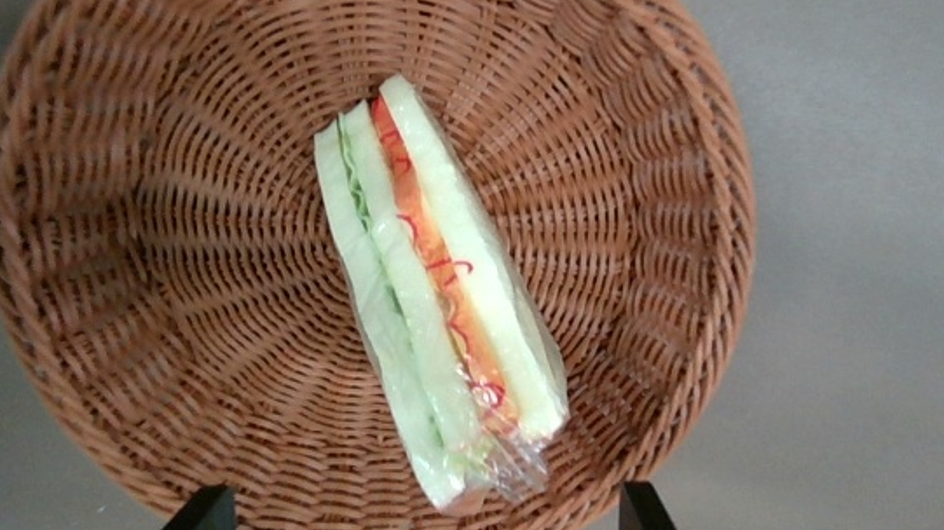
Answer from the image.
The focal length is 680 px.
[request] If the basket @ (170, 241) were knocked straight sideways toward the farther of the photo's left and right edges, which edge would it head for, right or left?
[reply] right
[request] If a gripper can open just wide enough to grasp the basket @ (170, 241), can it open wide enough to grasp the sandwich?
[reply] yes
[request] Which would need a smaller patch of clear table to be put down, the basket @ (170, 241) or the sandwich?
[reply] the sandwich
